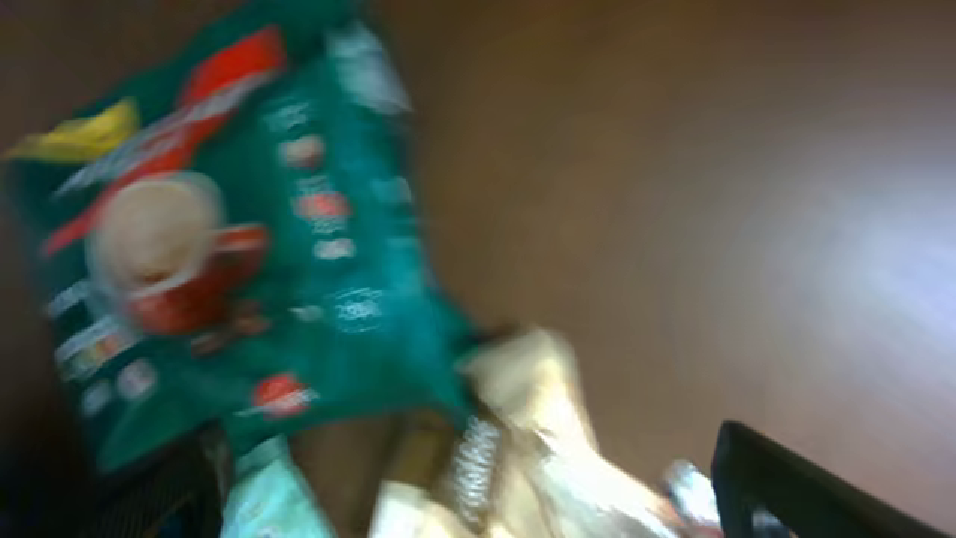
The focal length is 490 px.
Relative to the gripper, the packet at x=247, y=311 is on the left.
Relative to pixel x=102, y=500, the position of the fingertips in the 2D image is higher.
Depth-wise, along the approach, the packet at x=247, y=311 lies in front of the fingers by 106 millimeters.
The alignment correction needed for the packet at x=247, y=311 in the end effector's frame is 97 millimeters left and 31 millimeters down.
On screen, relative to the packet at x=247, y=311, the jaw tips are lower.
